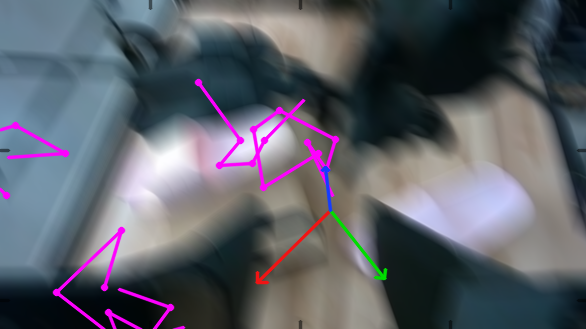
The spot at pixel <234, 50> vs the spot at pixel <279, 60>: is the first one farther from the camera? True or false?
false
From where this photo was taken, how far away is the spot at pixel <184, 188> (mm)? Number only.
392
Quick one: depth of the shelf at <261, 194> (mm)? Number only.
424
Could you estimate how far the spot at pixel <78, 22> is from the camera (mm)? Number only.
2109
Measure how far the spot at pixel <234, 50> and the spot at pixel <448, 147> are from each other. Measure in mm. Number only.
381
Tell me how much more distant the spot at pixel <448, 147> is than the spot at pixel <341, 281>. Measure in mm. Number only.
76
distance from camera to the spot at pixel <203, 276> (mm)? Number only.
59
